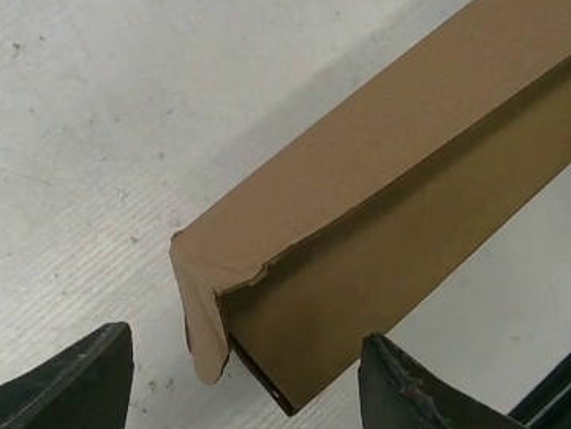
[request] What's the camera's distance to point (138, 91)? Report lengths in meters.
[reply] 0.283m
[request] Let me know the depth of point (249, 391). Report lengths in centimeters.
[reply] 27.0cm
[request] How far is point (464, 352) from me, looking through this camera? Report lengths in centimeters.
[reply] 28.6cm
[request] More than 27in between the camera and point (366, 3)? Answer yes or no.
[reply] no
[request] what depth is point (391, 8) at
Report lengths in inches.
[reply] 12.1in
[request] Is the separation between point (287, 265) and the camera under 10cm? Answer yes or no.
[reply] no
